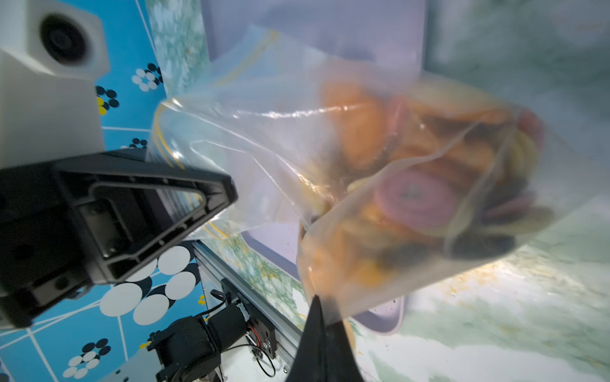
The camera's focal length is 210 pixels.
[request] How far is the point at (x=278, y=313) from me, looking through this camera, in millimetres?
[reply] It's roughly 343 millimetres from the lens.
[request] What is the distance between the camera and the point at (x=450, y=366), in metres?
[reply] I'd say 0.16 metres.
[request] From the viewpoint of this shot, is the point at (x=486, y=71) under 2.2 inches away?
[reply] No.
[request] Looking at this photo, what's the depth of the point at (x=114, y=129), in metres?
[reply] I'd estimate 0.48 metres.
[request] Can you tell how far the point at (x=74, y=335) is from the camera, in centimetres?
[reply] It's roughly 48 centimetres from the lens.
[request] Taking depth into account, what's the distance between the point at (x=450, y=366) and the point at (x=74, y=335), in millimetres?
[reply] It's about 740 millimetres.
